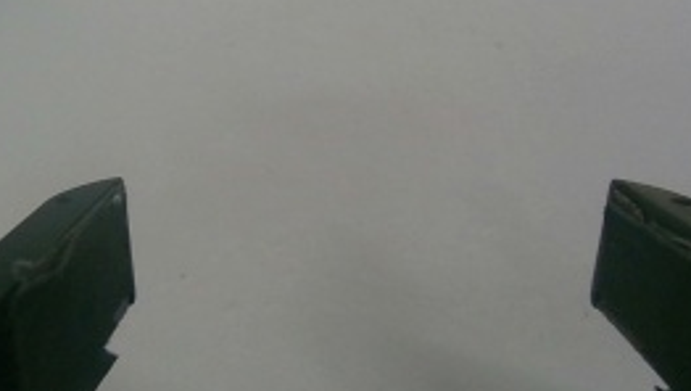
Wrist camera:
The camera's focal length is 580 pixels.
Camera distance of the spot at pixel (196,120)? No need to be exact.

18 centimetres.

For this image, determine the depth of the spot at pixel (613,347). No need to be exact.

14 centimetres.

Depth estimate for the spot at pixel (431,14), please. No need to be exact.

21 centimetres.

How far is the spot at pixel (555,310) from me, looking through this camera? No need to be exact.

15 centimetres.

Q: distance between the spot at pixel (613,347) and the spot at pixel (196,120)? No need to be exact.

13 centimetres.

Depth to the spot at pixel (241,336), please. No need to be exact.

14 centimetres.

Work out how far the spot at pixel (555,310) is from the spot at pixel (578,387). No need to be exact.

2 centimetres.

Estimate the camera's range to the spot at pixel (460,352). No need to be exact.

14 centimetres.

